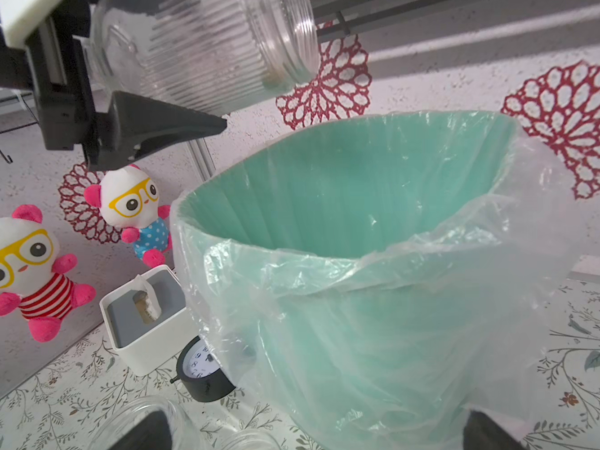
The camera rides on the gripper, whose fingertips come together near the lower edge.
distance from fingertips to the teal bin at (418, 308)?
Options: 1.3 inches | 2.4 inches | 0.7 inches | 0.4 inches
2.4 inches
